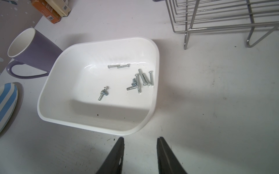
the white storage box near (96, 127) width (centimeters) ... 17
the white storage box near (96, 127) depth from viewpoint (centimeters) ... 14
